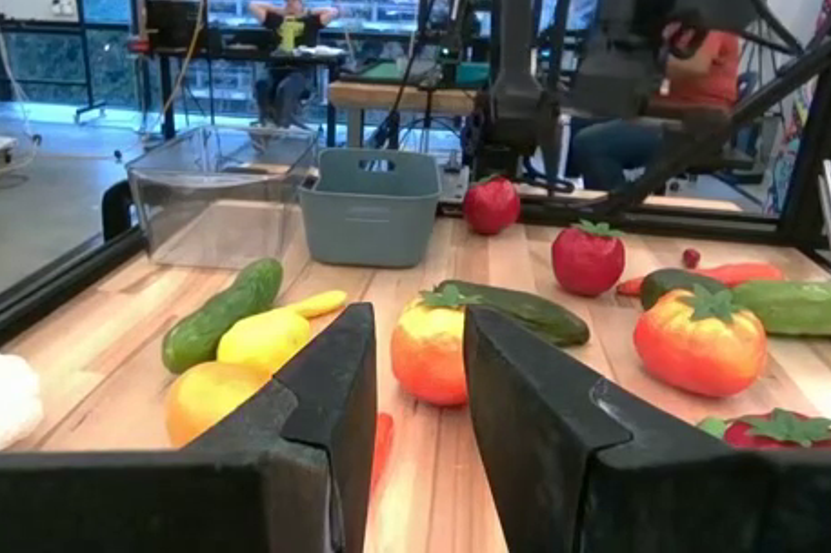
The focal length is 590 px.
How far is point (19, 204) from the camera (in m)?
3.297
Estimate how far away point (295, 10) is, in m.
3.932
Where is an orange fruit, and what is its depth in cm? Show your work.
Pixel: (217, 386)
Edge pixels: (166, 423), (243, 365)
Span in the image = √((243 - 166)² + (423 - 365)²) = 96 px
Real span ≈ 5.1 cm
Depth = focal length · real span / span in the image = 590 · 5.1 / 96 = 31.3 cm
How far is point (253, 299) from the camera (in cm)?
45.4
